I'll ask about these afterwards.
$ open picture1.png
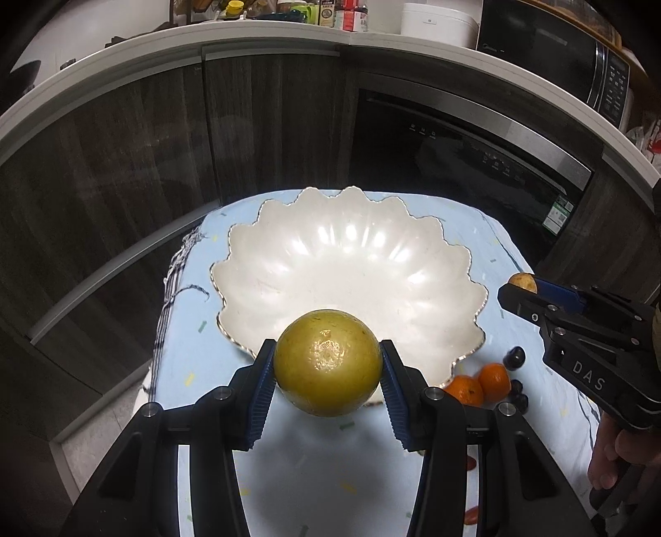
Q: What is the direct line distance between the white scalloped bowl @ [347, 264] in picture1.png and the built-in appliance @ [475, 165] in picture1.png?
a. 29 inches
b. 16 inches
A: b.
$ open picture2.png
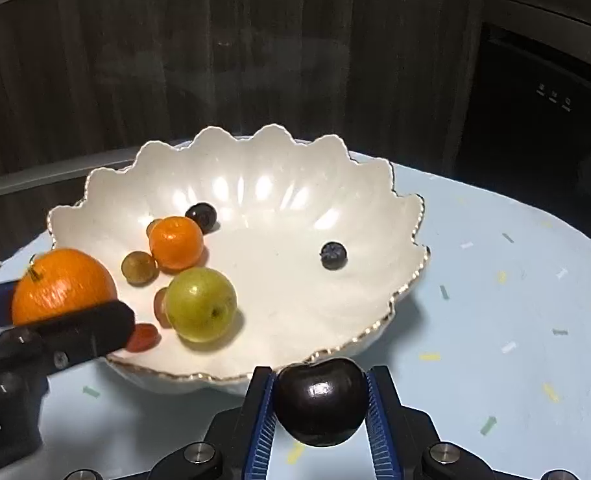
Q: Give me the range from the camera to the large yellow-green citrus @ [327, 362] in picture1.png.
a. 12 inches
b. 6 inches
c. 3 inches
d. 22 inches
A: c.
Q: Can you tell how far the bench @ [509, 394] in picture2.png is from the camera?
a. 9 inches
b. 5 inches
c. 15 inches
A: a.
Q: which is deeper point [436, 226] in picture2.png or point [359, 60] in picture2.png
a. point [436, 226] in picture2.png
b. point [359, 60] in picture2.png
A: b.
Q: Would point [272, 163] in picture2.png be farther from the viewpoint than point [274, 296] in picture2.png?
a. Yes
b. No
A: a.
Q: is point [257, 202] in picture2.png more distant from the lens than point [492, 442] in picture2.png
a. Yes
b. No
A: a.
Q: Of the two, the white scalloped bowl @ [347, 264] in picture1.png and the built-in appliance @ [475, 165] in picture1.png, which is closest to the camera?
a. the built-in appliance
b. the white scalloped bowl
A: b.
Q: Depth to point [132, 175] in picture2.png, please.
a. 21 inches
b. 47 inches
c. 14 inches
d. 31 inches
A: c.
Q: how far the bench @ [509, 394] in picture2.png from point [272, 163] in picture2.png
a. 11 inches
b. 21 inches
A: a.
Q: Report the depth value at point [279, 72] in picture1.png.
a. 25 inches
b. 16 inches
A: b.
